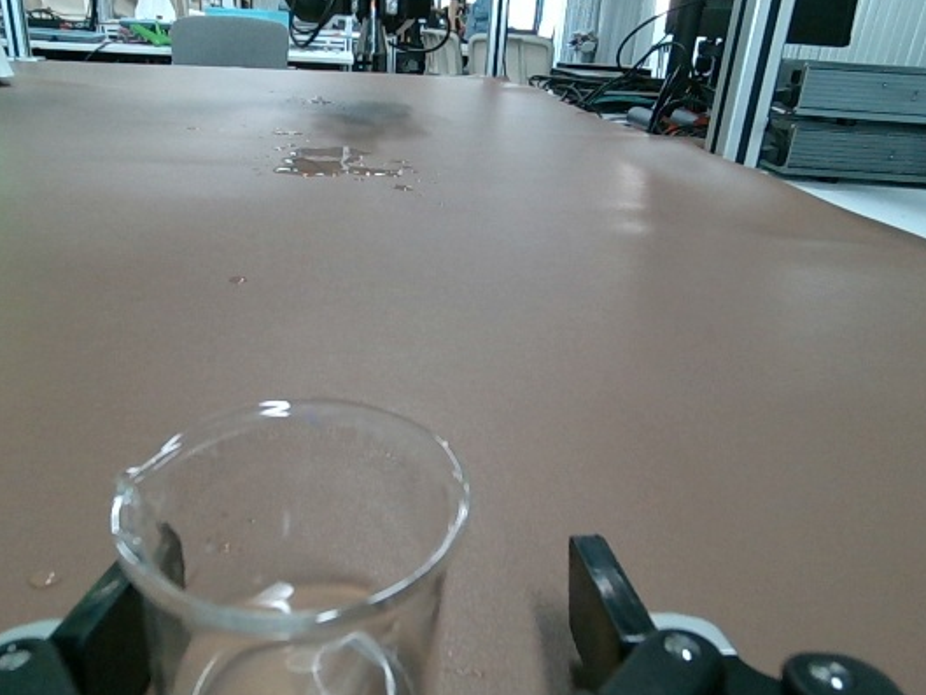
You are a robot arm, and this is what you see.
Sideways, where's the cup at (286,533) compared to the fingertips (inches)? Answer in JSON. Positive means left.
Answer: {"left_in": 0.9}
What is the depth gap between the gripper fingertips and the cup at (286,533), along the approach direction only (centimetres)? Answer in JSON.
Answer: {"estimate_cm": 1.1}
